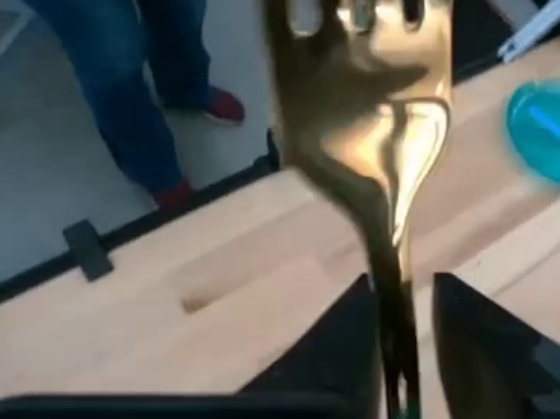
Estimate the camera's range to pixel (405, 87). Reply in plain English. Around 8.7 centimeters.
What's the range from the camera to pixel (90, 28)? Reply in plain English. About 95.7 centimeters.
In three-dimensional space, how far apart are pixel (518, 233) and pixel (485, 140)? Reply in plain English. Roughly 12.0 centimeters in a straight line.
